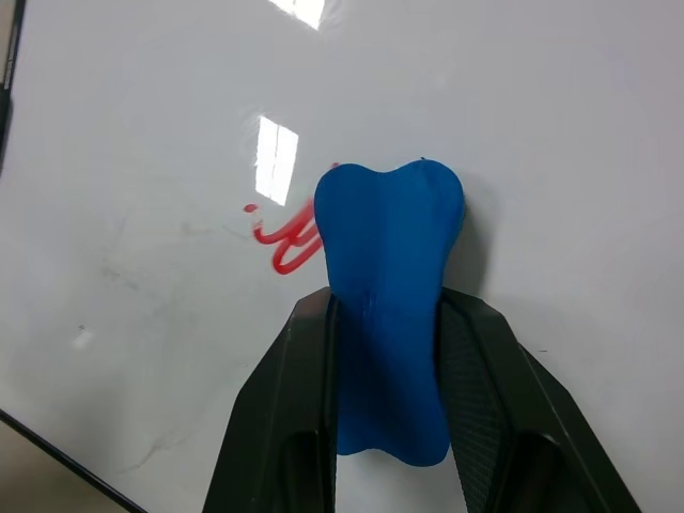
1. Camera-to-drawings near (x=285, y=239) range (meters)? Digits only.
0.118
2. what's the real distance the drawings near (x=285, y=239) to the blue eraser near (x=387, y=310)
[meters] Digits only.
0.042
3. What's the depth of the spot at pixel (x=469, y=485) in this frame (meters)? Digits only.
0.074
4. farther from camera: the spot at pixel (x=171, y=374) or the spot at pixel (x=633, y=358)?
spot at pixel (x=171, y=374)
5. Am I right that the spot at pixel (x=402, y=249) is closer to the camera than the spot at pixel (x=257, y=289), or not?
Yep
